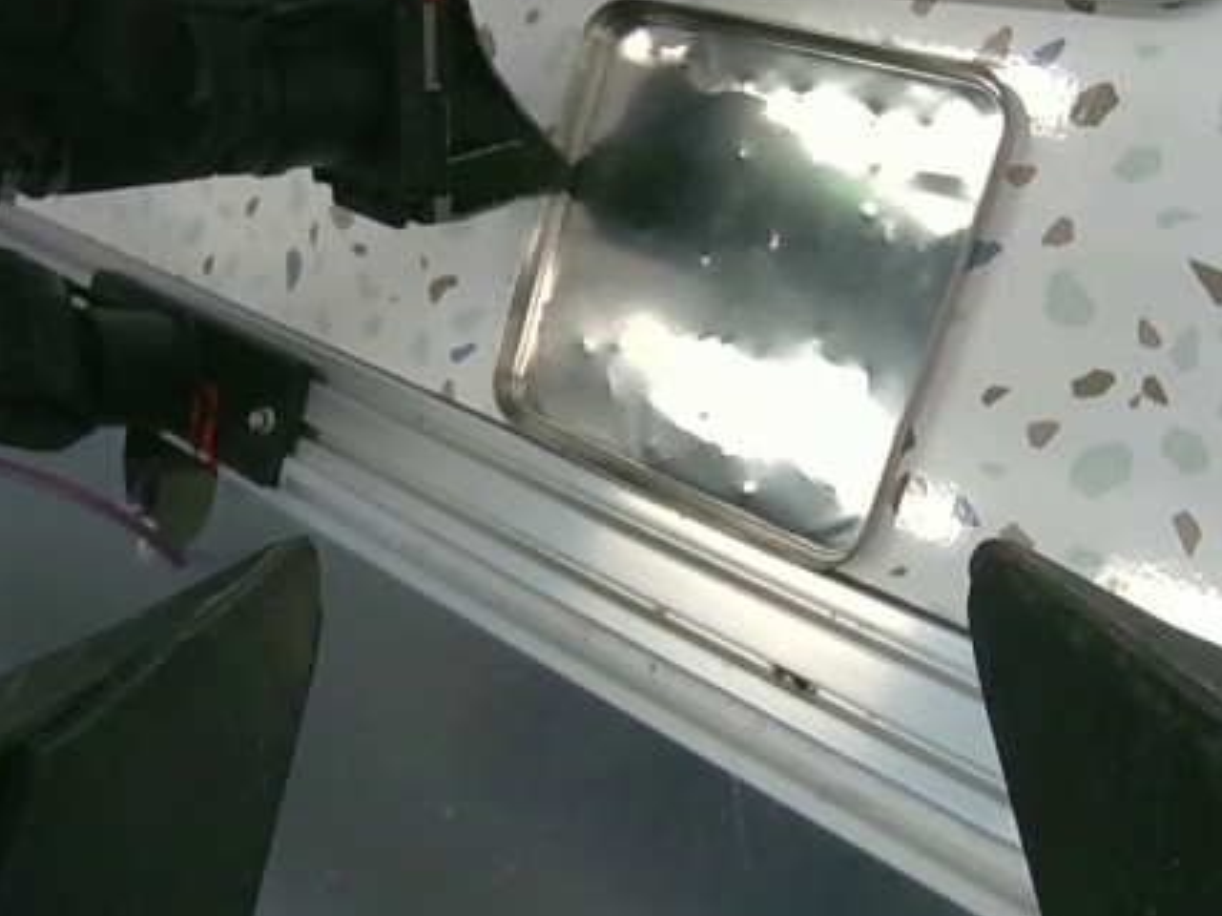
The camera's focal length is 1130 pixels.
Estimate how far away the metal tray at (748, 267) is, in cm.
43.6
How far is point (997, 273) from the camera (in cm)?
38.3
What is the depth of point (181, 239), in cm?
64.3
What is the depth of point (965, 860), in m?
0.389
